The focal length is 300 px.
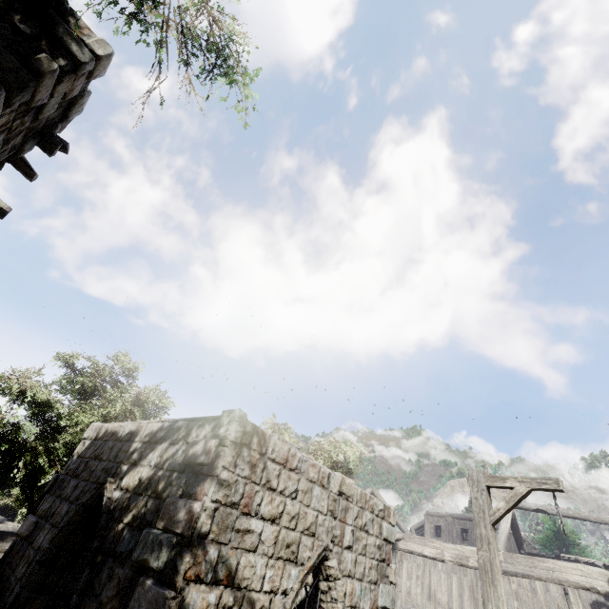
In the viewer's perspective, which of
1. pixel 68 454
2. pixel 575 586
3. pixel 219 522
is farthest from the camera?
pixel 575 586

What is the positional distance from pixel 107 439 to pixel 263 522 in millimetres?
4651

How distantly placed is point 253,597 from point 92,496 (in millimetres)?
3659

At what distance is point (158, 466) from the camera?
5289 mm

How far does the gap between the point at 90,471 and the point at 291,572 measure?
15.7 ft

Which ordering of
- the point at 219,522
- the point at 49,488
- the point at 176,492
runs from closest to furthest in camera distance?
1. the point at 219,522
2. the point at 176,492
3. the point at 49,488

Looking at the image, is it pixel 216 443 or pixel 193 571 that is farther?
pixel 216 443

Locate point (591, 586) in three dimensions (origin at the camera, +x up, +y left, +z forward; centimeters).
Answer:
(-1106, -1125, 1194)

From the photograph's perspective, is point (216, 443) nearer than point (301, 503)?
Yes

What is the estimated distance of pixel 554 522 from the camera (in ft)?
85.7

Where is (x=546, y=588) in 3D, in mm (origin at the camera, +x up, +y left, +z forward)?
(-11755, -10022, 12602)

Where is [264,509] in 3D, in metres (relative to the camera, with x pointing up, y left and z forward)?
(-3.28, 0.65, 4.86)

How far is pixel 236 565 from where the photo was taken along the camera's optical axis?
4.27 m

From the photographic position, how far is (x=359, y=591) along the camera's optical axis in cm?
619

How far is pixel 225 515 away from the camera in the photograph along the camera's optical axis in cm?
432

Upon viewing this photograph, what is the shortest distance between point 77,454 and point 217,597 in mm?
5822

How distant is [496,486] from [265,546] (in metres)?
4.53

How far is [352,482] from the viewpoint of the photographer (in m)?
6.94

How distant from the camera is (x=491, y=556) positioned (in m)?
5.35

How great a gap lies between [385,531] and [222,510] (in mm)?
5186

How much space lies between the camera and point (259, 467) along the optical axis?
5.00 meters

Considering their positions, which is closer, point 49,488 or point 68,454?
point 49,488

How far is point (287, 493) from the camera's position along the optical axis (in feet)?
17.5
